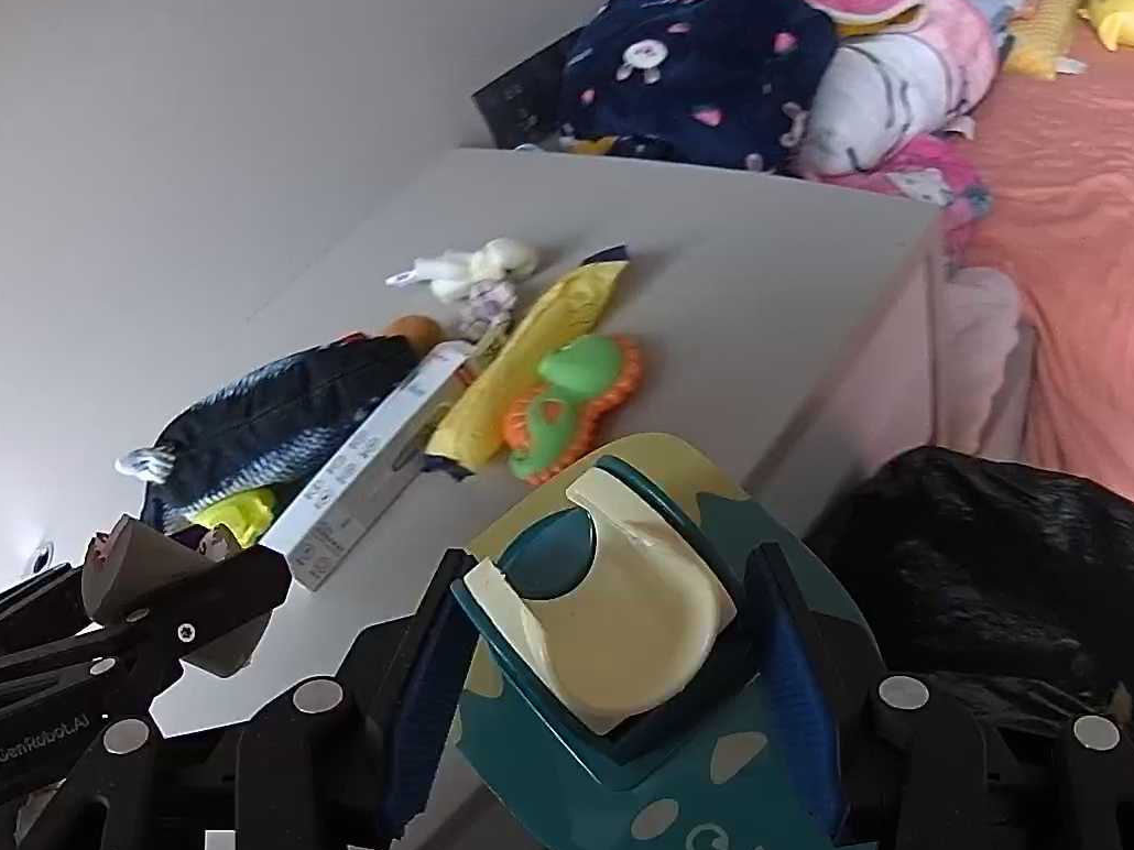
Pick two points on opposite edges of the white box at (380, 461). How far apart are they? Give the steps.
True span ≈ 3.6 cm
Edge pixels: (351, 436), (407, 483)
Span in the image = √((407 - 351)² + (483 - 436)²) = 73 px
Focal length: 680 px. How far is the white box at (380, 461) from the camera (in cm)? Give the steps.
Distance = focal length × true span / span in the image = 680 × 3.6 / 73 = 33.5 cm
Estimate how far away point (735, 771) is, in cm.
10.8
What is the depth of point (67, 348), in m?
0.44
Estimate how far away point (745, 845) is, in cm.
10.0
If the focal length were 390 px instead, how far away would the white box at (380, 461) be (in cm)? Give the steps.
Distance = focal length × true span / span in the image = 390 × 3.6 / 73 = 19.2 cm
